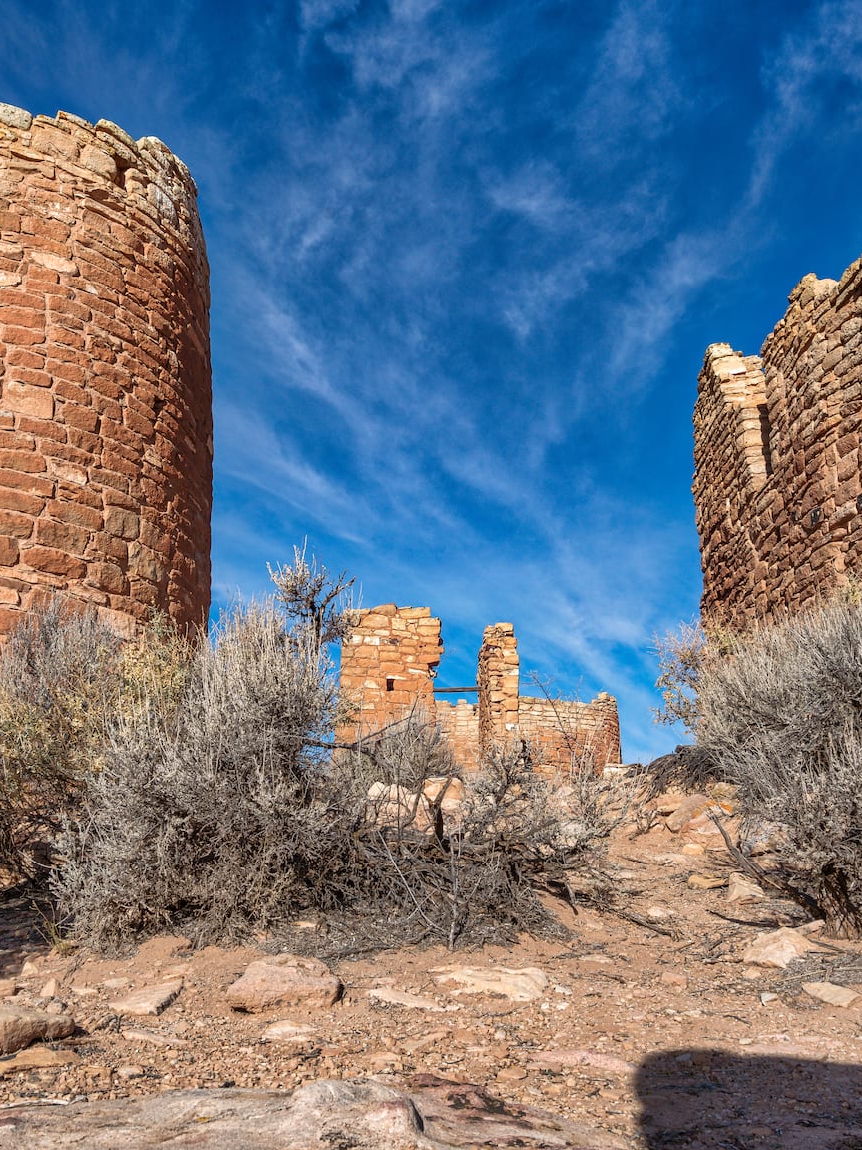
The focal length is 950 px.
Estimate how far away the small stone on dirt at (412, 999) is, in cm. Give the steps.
Edges: (366, 995), (457, 1006)
True size ≈ 30.1 cm
Apparent size = √((457 − 366)² + (1006 − 995)²) = 92 px
Depth = focal length × true size ÷ apparent size = 950 × 30.1 ÷ 92 = 310.8 cm
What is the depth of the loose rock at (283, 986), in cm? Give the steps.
Edges: (225, 995), (342, 985)
True size ≈ 37.9 cm
Apparent size = √((342 − 225)² + (995 − 985)²) = 117 px
Depth = focal length × true size ÷ apparent size = 950 × 37.9 ÷ 117 = 307.7 cm
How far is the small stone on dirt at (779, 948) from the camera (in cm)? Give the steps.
Edges: (746, 963), (797, 931)
True size ≈ 22.4 cm
Apparent size = √((797 − 746)² + (963 − 931)²) = 60 px
Depth = focal length × true size ÷ apparent size = 950 × 22.4 ÷ 60 = 354.7 cm
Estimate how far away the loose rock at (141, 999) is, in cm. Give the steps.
Edges: (108, 1005), (182, 985)
True size ≈ 24.7 cm
Apparent size = √((182 − 108)² + (1005 − 985)²) = 77 px
Depth = focal length × true size ÷ apparent size = 950 × 24.7 ÷ 77 = 304.7 cm
